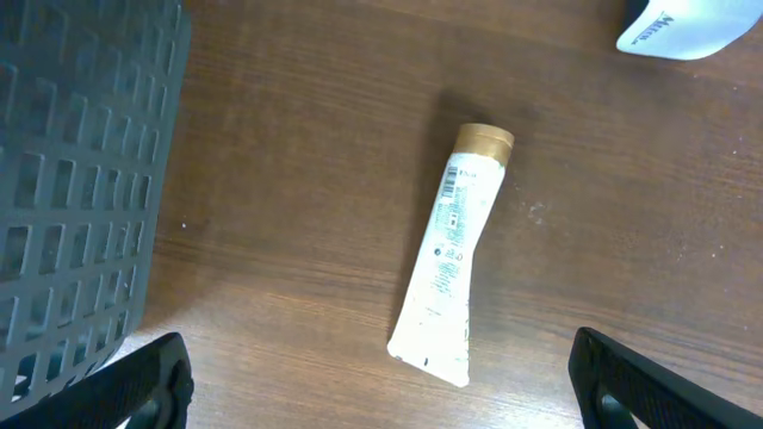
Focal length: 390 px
<question>Relative to the hand, does the gold-capped white tube fall on the left or right?</question>
<answer>right</answer>
<question>What's the approach-axis offset to the gold-capped white tube from the fingertips? Report lengths in cm. Digits only.</question>
<answer>19.3</answer>
